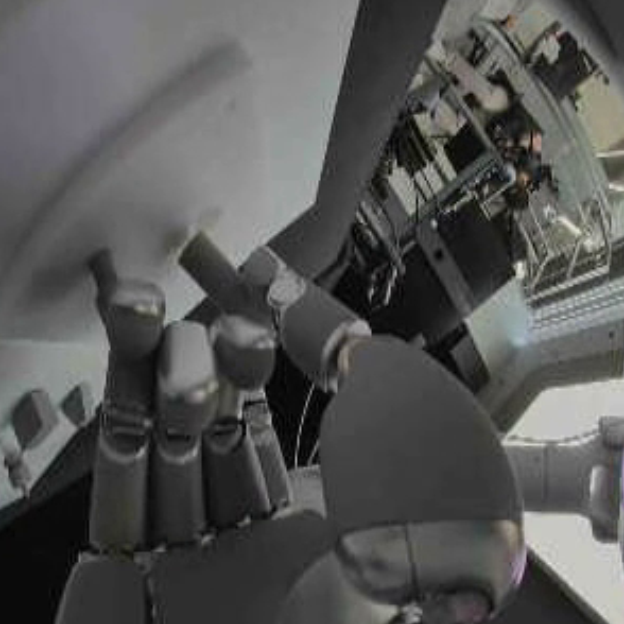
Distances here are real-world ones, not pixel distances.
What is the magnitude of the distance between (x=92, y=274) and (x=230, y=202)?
72mm

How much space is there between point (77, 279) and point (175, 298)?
8.9 cm

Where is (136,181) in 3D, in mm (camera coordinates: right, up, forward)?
(-54, 34, 77)

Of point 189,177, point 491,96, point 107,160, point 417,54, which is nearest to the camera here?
point 107,160

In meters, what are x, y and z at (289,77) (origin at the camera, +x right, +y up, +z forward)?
(-0.007, 0.070, 0.094)

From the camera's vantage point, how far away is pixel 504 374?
325.5 centimetres

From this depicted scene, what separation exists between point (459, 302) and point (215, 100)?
3.784 ft

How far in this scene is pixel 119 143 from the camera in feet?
0.207

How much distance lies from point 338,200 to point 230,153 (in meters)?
0.198

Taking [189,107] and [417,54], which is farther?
[417,54]

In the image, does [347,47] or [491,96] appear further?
[491,96]

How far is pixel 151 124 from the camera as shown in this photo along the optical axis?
0.067 meters

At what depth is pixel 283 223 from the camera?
0.219m

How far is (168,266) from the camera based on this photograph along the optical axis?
13.3 centimetres

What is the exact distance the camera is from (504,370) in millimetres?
3345

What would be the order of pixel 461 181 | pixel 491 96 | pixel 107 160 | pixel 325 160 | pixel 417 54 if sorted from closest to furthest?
pixel 107 160
pixel 417 54
pixel 325 160
pixel 461 181
pixel 491 96

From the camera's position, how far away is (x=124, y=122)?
0.060 m

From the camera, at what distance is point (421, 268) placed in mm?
1113

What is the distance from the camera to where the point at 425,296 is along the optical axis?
1118mm

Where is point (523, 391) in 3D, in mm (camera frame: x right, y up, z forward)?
(2403, -655, 2693)

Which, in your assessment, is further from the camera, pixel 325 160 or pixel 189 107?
pixel 325 160

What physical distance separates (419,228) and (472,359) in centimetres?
315.4

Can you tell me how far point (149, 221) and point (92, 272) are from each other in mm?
27
